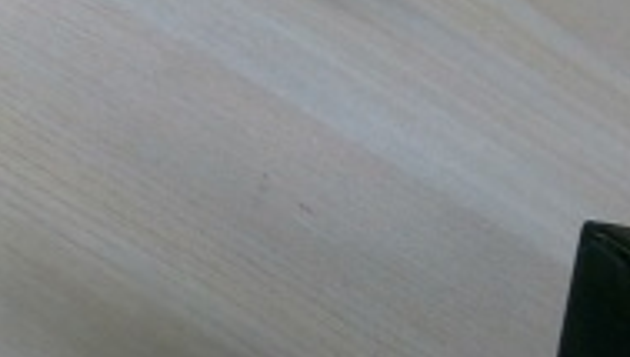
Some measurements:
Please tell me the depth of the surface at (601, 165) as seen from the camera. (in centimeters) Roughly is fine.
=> Looks like 17 centimeters.
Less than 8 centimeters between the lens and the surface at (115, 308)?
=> No
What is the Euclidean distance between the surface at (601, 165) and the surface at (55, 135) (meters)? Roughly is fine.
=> Looks like 0.12 meters.
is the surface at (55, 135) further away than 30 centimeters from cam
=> No
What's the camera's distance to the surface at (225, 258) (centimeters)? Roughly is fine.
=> It's about 15 centimeters away.
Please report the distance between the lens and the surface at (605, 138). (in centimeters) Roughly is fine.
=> Around 17 centimeters.
